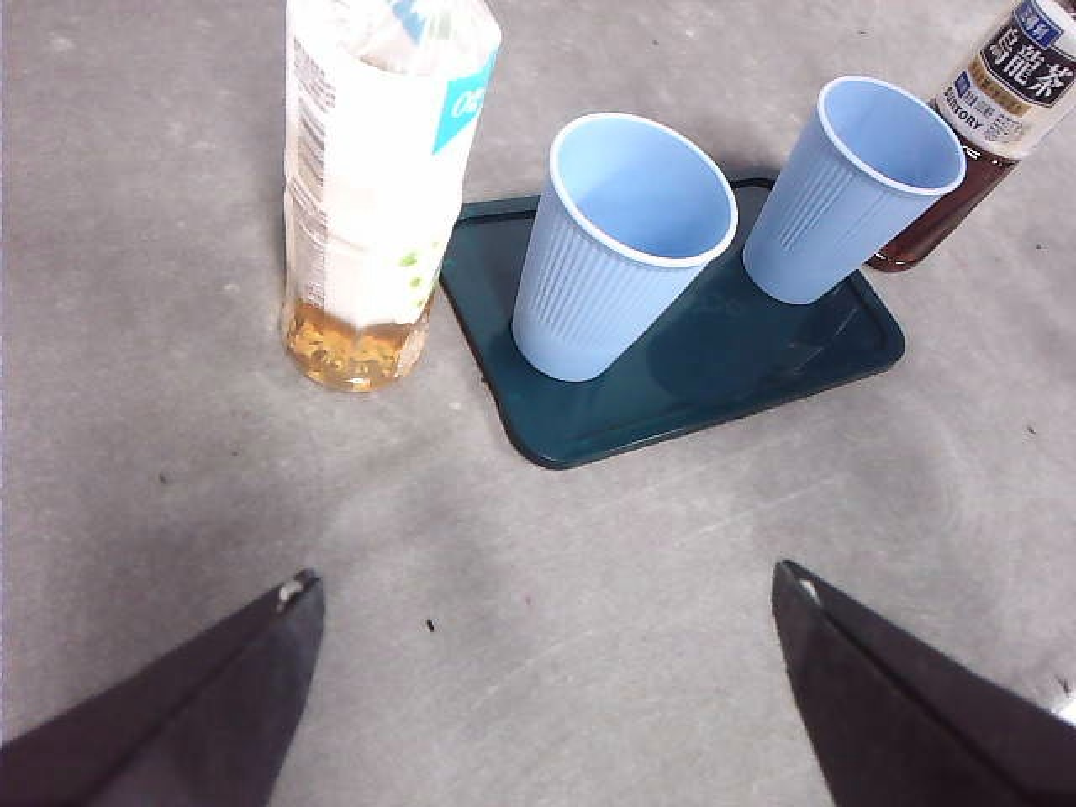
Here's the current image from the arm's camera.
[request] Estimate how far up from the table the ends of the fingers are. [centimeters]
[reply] 19.8 centimetres.
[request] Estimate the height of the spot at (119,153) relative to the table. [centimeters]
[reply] 0.0 centimetres.
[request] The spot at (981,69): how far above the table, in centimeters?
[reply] 13.4 centimetres.
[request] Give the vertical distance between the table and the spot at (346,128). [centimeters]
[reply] 15.0 centimetres.
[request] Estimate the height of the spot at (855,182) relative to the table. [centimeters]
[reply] 10.1 centimetres.
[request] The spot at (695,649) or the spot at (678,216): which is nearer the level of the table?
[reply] The spot at (695,649).
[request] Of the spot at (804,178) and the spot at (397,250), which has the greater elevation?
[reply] The spot at (397,250).
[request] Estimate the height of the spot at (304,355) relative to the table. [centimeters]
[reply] 1.6 centimetres.
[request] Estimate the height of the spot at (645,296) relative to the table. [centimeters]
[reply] 8.7 centimetres.
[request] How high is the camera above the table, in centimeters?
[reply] 31.4 centimetres.
